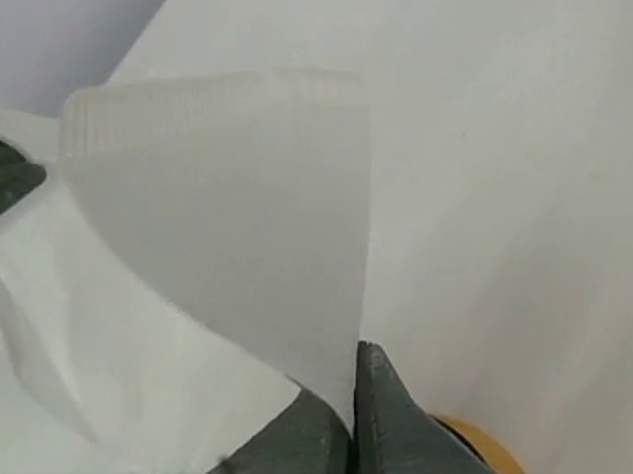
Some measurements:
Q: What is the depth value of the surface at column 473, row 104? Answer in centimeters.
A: 57.1 cm.
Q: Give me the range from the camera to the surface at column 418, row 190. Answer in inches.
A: 21.8 in.
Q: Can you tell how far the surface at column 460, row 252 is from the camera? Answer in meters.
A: 0.523 m.
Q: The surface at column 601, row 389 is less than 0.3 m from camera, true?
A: Nope.
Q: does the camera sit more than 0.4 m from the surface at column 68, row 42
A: Yep.
